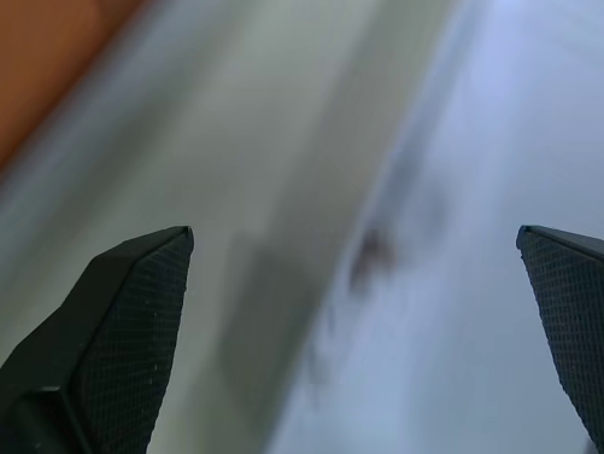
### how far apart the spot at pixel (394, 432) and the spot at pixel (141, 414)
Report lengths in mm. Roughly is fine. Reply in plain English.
The spot at pixel (141, 414) lies at a distance from the spot at pixel (394, 432) of about 69 millimeters.

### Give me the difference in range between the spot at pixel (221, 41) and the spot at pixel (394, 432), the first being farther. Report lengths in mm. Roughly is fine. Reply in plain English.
Compared with the spot at pixel (394, 432), the spot at pixel (221, 41) is farther from the lens by 21 millimeters.

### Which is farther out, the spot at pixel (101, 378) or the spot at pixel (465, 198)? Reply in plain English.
As for the spot at pixel (101, 378) and the spot at pixel (465, 198), the farther away is the spot at pixel (465, 198).

